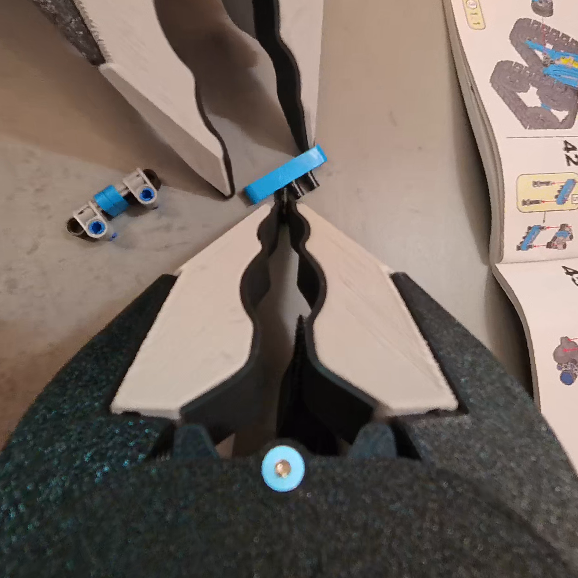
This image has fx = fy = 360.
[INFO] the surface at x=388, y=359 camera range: 75 millimeters.
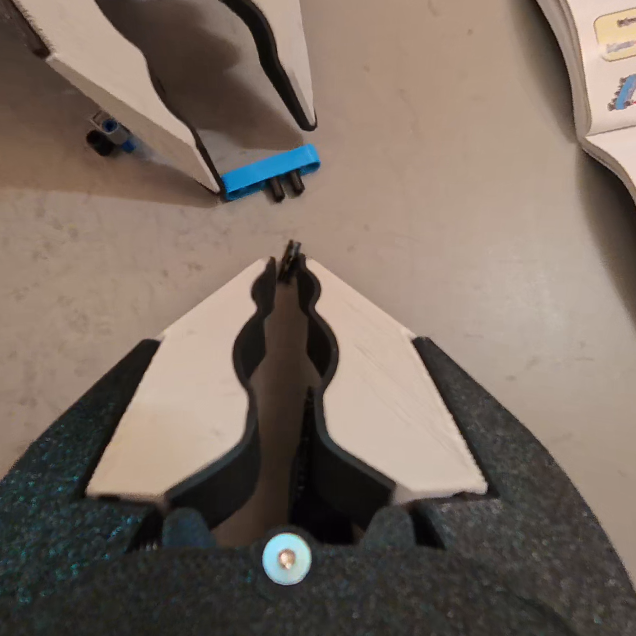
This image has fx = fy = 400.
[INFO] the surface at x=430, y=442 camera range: 73 millimeters.
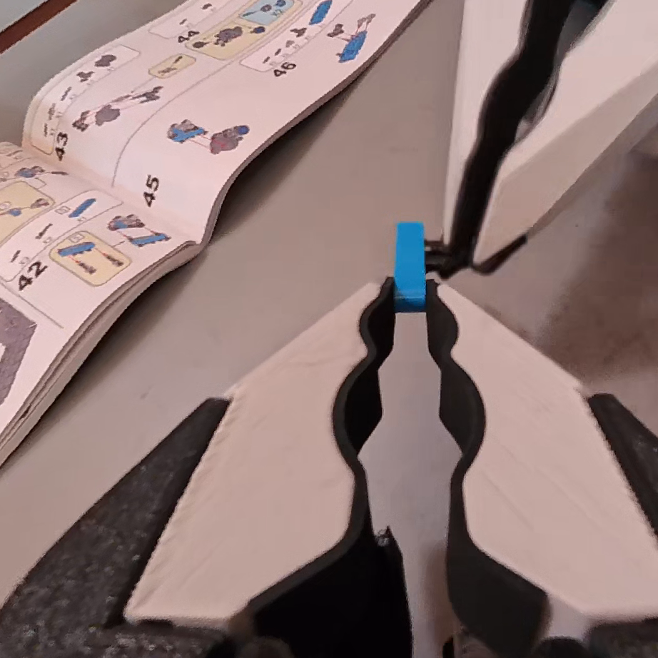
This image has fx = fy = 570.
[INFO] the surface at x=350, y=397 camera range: 95 millimeters.
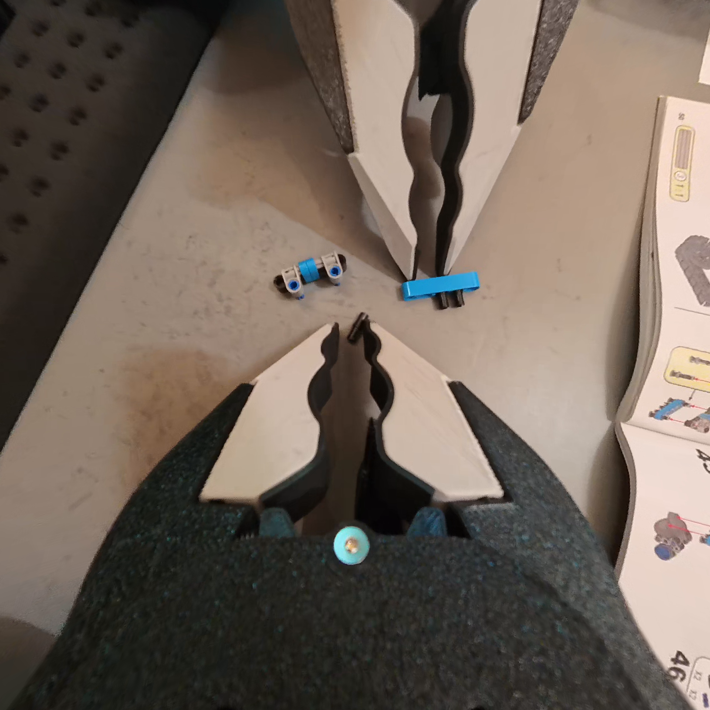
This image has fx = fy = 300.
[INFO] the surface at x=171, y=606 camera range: 45 millimeters.
